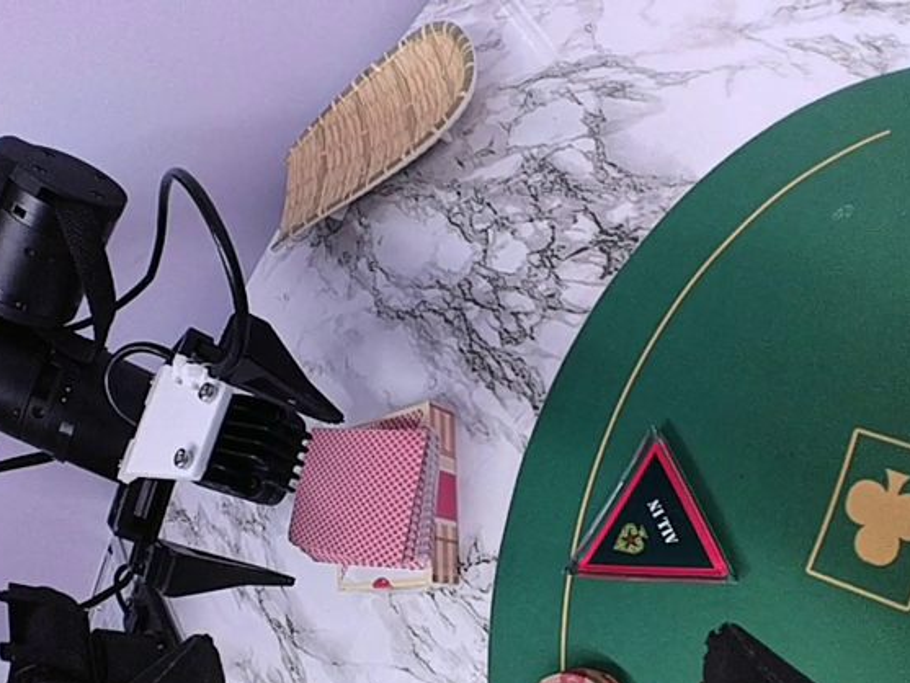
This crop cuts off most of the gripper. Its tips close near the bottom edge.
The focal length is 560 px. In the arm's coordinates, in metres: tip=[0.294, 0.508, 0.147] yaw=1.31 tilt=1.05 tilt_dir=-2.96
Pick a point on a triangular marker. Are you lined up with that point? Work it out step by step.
Triangular marker: pixel (654, 535)
Going straight down, the gripper lands at: (671, 642)
Error right in the picture ≈ -0.002 m
Error up in the picture ≈ 0.043 m
Picture right, in the arm's axes = (cos(yaw), sin(yaw)) = (cos(1.31), sin(1.31)) = (0.258, 0.966)
Picture up, in the arm's axes = (-sin(yaw), cos(yaw)) = (-0.966, 0.258)
Move = error right × picture right + error up × picture up = -0.002 × (0.258, 0.966) + 0.043 × (-0.966, 0.258) = (-0.042, 0.009) m
Target = tip + move = (0.294, 0.508) + (-0.042, 0.009) = (0.252, 0.517) m
Length of the move = √((-0.042)² + 0.009²) = 0.043 m
Lined up (within 0.02 m)? 0.043 ≥ 0.02, so no
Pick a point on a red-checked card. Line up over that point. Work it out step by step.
Red-checked card: pixel (363, 513)
Going straight down, the gripper lands at: (671, 642)
Error right in the picture ≈ -0.129 m
Error up in the picture ≈ 0.065 m
Picture right, in the arm's axes = (cos(yaw), sin(yaw)) = (cos(1.31), sin(1.31)) = (0.258, 0.966)
Picture up, in the arm's axes = (-sin(yaw), cos(yaw)) = (-0.966, 0.258)
Move = error right × picture right + error up × picture up = -0.129 × (0.258, 0.966) + 0.065 × (-0.966, 0.258) = (-0.096, -0.108) m
Target = tip + move = (0.294, 0.508) + (-0.096, -0.108) = (0.198, 0.400) m
Length of the move = √((-0.096)² + (-0.108)²) = 0.144 m
Lined up already (within 0.02 m)? 0.144 ≥ 0.02, so no
